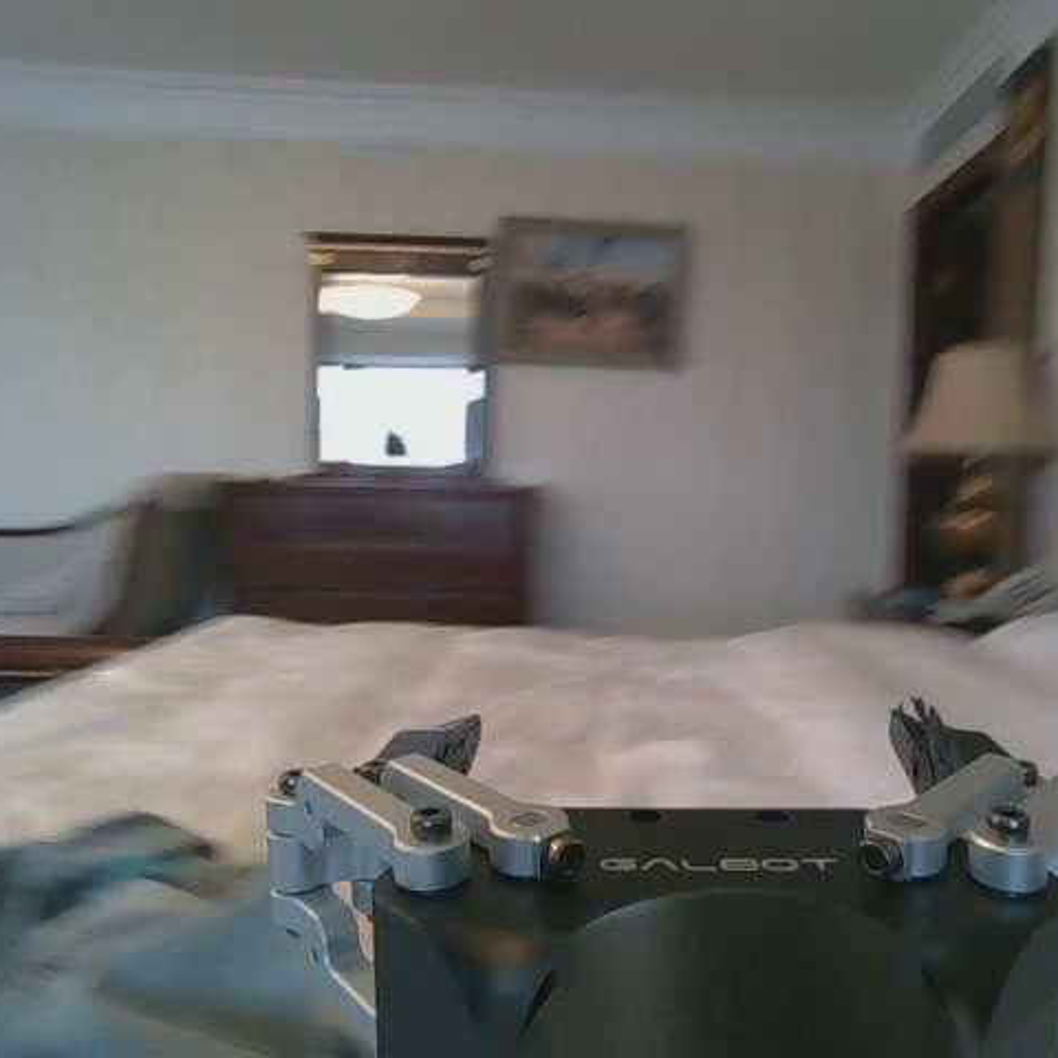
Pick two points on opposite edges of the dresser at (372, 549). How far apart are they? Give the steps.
Actual span ≈ 111.2 cm
Endpoints: (225, 548), (527, 552)
Span in pixels = √((527 − 225)² + (552 − 548)²) = 302 px
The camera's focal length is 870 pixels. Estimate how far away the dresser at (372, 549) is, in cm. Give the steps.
Depth = focal length × actual span ÷ span in pixels = 870 × 111.2 ÷ 302 = 320.3 cm
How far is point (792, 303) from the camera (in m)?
3.739
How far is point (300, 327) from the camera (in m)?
3.597
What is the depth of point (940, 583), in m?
3.641
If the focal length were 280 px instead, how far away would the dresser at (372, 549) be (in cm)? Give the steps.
Depth = focal length × actual span ÷ span in pixels = 280 × 111.2 ÷ 302 = 103.1 cm
